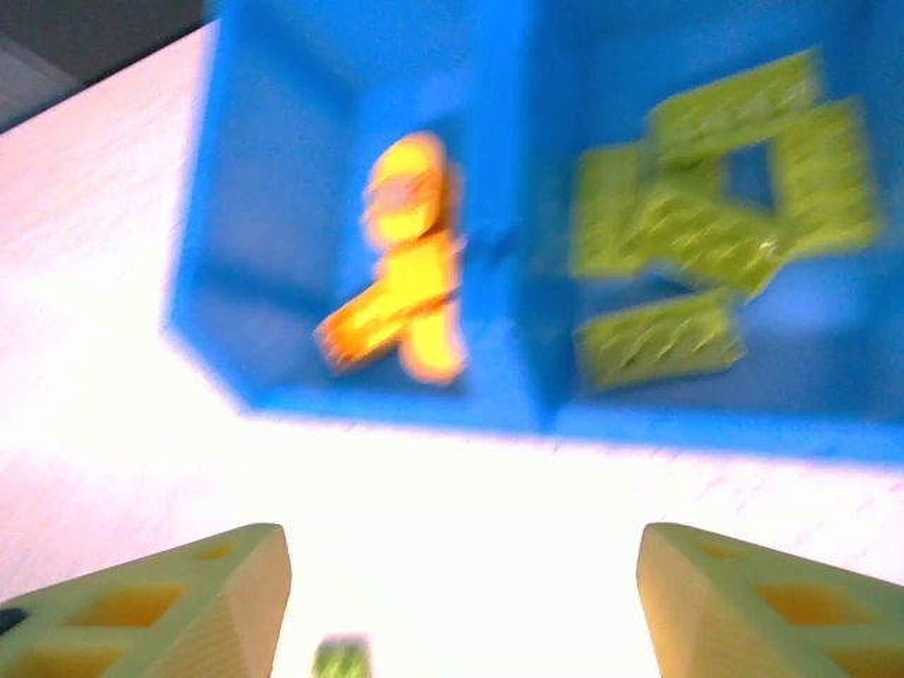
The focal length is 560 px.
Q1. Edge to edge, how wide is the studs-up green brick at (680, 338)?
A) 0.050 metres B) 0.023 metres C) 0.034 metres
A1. C

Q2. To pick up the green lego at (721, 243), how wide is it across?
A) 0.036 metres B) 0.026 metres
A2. A

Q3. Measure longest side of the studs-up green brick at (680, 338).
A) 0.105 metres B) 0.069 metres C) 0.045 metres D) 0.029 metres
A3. B

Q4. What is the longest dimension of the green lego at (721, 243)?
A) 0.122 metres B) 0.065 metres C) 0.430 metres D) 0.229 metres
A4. B

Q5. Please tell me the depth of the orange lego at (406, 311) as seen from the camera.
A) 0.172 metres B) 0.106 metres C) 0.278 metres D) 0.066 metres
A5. C

